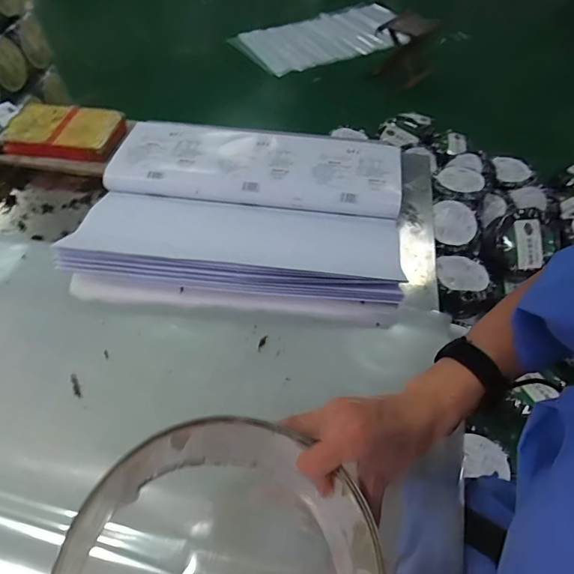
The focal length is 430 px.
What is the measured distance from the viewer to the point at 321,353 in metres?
0.544

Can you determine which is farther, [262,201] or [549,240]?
[549,240]

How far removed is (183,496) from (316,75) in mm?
2559

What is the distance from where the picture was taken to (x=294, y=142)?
2.505 feet

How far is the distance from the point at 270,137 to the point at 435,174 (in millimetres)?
1040

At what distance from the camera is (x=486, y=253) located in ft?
4.361

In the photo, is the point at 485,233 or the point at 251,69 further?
the point at 251,69

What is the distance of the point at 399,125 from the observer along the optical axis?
1.885 metres

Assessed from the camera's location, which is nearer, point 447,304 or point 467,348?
point 467,348

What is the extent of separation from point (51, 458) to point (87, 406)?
0.063 m

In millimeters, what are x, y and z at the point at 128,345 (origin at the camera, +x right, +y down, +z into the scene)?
(-201, 75, 546)

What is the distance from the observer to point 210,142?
76.0 centimetres

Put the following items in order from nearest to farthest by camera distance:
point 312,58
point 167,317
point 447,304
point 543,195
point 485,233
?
point 167,317 < point 447,304 < point 485,233 < point 543,195 < point 312,58

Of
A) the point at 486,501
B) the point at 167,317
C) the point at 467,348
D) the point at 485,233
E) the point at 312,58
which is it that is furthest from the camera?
the point at 312,58

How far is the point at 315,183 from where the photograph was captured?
27.45 inches

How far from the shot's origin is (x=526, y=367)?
0.373 metres

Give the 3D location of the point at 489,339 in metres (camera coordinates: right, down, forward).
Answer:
(0.184, 0.048, 0.390)

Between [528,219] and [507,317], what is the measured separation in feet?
3.508

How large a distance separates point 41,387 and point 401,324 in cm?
45.3

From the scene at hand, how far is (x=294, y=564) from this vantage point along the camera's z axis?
0.397 meters

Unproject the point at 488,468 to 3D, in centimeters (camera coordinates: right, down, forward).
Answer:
(46.7, 42.0, 99.4)

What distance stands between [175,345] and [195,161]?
0.340m

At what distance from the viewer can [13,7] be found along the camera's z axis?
1.416 m
